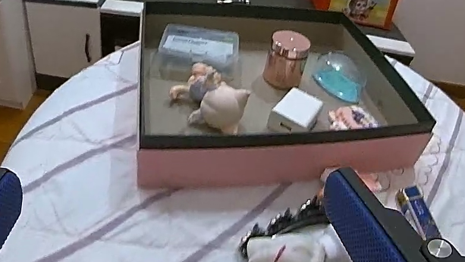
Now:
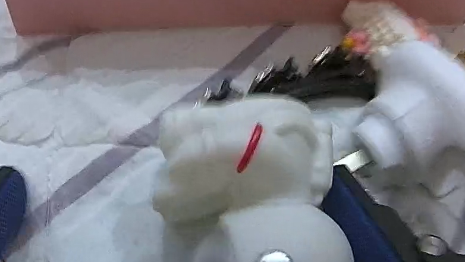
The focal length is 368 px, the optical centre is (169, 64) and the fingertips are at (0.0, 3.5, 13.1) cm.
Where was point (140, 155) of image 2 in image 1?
[212, 252]
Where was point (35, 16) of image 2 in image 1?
[152, 180]
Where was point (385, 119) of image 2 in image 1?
[332, 238]
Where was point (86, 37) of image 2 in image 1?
[179, 192]
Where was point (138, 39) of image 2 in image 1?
[208, 193]
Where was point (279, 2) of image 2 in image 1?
[285, 171]
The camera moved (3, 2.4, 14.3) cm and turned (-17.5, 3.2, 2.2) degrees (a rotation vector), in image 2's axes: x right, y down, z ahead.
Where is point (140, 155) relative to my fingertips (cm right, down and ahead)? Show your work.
In image 1: (212, 252)
Lens distortion: too large to triangulate
Depth by eye ~ 12.4 cm
Right of the camera = (x - centre x) * depth / focal length = (140 - 169) * 12.4 / 368 = -1.0 cm
Down from the camera = (y - centre y) * depth / focal length = (155 - 64) * 12.4 / 368 = 3.1 cm
From the fingertips = (right, down, depth) - fingertips = (-1.0, 3.1, 12.4) - (0.0, 3.5, 13.1) = (-1.0, -0.4, -0.7) cm
Is that point where the fingertips would close? yes
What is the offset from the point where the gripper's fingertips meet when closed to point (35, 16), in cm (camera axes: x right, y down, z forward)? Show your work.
In image 1: (152, 180)
Lens distortion: small
With the camera's turn undone = (152, 180) rotated by (17.5, -3.2, -2.2) degrees = (135, 65)
Shift in x = 135 - 35 = 100 px
Pixels from centre = 135 - 169 = -34 px
Depth = (focal length * move right - pixels from centre * move ahead) / shift = (368 * 3 - (-34) * 14.3) / 100 = (1104 - (-486.2)) / 100 = 1590.2 / 100 = 15.9 cm
Right of the camera ~ -6.1 cm
Down from the camera ~ -2.2 cm
From the fingertips = (right, down, depth) - fingertips = (-6.1, -2.2, 15.9) - (0.0, 3.5, 13.1) = (-6.1, -5.7, 2.8) cm
Is that point where the fingertips would close? no
